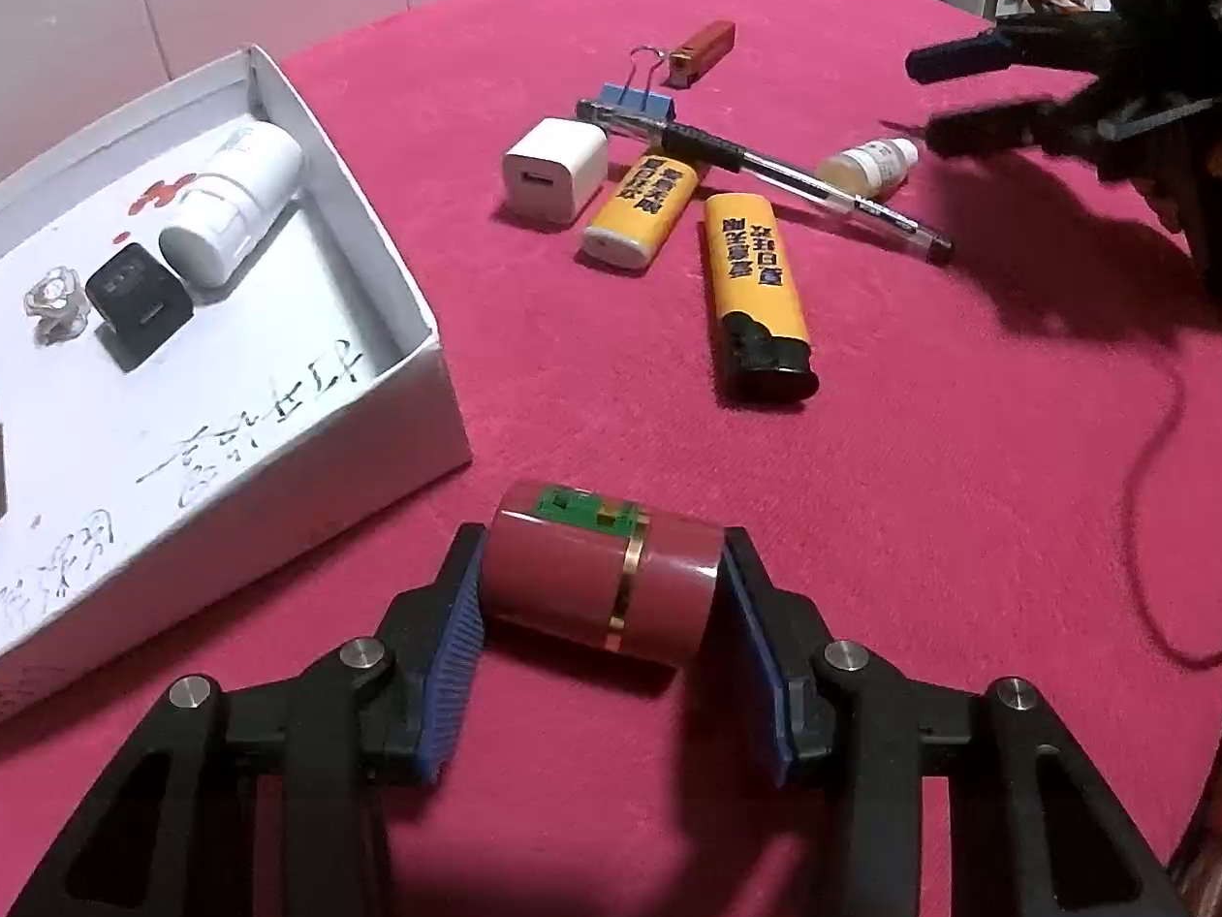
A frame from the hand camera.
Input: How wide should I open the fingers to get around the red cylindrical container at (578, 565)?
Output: 1.1 inches.
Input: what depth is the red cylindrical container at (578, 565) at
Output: 3.9 inches.
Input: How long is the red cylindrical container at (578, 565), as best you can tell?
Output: 1.6 inches.
